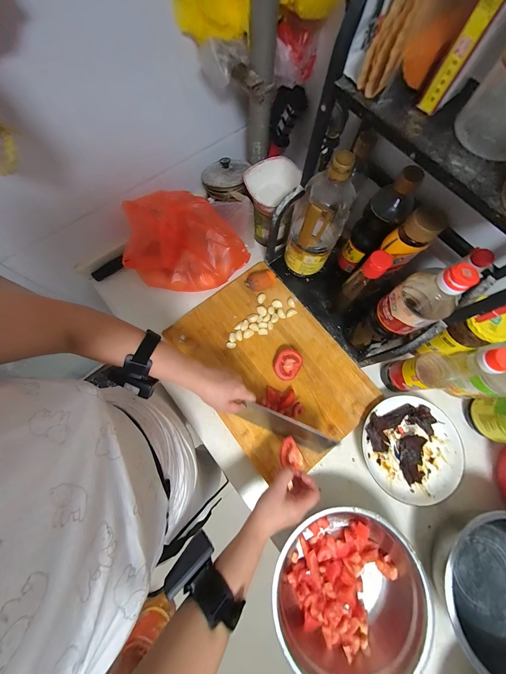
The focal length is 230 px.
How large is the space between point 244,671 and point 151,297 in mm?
1813

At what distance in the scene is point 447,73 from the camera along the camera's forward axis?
0.753ft

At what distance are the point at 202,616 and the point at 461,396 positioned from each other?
600mm

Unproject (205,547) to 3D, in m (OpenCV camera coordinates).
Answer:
(-0.067, 0.295, 0.318)

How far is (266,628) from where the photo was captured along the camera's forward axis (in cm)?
117.2

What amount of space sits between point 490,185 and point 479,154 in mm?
42

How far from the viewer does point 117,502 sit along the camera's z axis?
0.744 feet

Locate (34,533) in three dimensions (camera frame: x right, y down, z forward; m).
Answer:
(-0.158, 0.142, 0.164)

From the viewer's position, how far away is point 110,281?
0.60m

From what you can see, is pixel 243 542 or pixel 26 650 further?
pixel 243 542

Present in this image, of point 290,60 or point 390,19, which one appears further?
point 290,60

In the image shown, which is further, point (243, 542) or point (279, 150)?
point (279, 150)

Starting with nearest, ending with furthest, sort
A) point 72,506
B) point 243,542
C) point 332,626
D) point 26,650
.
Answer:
1. point 26,650
2. point 72,506
3. point 243,542
4. point 332,626

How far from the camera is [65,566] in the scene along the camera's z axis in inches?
6.71

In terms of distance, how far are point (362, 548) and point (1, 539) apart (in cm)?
54.1

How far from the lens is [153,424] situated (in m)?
0.39

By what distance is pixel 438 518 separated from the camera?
0.46m

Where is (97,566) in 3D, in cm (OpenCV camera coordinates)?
(-13.0, 19.3, 19.1)

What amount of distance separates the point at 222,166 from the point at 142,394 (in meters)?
0.51

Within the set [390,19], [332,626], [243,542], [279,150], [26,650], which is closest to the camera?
[26,650]

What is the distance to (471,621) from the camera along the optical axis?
15.90 inches

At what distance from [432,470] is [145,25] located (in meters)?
0.87

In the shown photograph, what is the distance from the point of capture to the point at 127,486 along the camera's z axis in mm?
243
